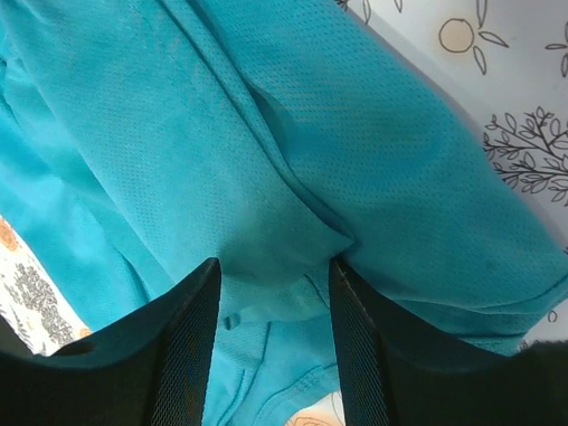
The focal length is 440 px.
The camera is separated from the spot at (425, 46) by 11.3 centimetres.
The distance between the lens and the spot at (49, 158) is 20.5 centimetres.
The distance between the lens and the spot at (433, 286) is 12.8 centimetres.
